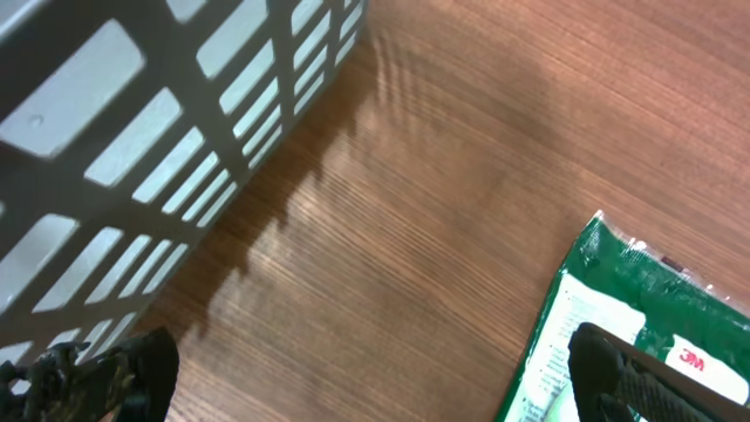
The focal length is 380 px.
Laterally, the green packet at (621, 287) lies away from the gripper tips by 15.1 centimeters to the right.
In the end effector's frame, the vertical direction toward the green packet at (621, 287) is down.
